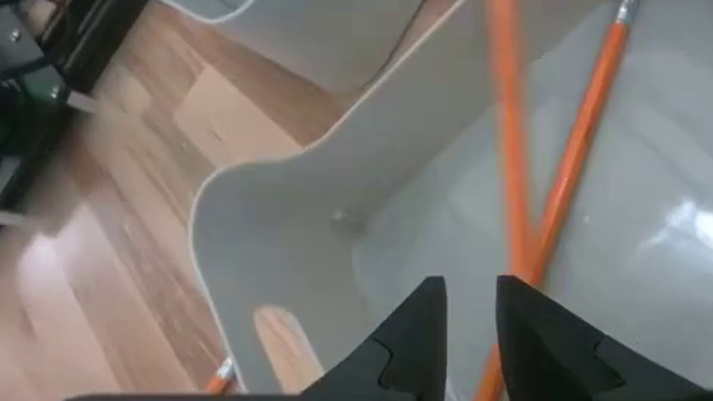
Seen in this image, does the gripper lie left or right of the pencil at (611, 51)?
(A) right (B) left
=> (B) left
Should the robot move its gripper left or right to line up with the white bin at (312, 0)?
(A) right (B) left
=> (B) left
